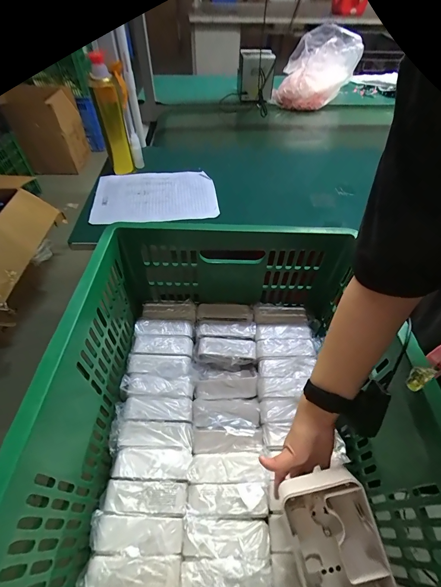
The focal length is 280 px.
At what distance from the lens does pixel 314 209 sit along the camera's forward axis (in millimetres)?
680

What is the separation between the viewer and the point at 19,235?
1196mm

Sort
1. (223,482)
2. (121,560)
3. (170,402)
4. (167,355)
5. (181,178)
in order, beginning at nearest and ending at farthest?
1. (121,560)
2. (223,482)
3. (170,402)
4. (167,355)
5. (181,178)

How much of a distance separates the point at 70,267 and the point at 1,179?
1.647 ft

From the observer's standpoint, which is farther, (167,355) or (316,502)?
(167,355)

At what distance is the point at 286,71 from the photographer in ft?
3.55

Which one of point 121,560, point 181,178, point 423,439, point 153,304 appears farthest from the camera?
point 181,178

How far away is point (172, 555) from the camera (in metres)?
0.40

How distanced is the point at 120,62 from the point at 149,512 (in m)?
0.88

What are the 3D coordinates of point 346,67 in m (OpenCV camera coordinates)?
(0.447, -0.800, 1.001)

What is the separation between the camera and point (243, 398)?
0.57 m

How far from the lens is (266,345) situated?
60.5 centimetres

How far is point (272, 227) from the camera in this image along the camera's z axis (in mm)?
517

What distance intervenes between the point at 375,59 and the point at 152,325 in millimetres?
2079

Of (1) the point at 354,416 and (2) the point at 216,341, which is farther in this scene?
(2) the point at 216,341

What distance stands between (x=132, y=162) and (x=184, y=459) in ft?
2.32

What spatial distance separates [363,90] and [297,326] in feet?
3.81

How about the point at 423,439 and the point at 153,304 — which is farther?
the point at 153,304

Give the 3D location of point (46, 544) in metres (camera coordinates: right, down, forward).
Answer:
(-0.202, 0.292, 0.328)

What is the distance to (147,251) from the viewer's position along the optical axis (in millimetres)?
548

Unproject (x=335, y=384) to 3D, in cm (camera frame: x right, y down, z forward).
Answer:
(15.0, 11.8, 36.8)

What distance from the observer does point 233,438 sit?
0.50 metres

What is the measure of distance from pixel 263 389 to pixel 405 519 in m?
0.27
